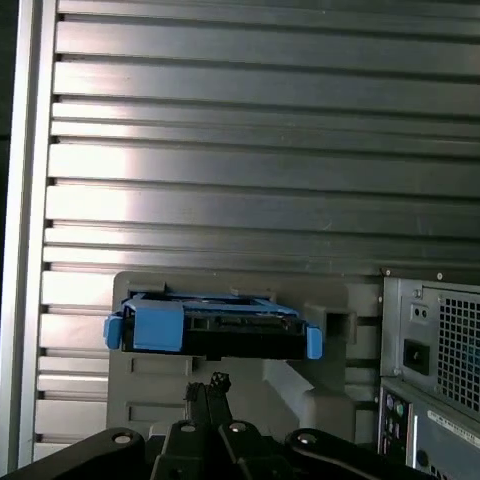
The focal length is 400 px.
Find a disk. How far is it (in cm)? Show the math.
Location: (210, 331)
Opposite edges: (107, 316), (321, 335)
Size in the image = sqrt((321 - 107)**2 + (335 - 316)**2) = 215 px
Actual size ~ 11.4 cm
Depth = focal length * actual size / size in the image = 400 * 11.4 / 215 = 21.2 cm
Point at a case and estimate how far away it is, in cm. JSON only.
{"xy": [450, 339], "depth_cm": 29.3}
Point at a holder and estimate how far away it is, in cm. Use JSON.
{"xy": [151, 380], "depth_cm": 35.5}
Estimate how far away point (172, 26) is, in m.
0.376
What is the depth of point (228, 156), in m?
0.374
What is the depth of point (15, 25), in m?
1.211
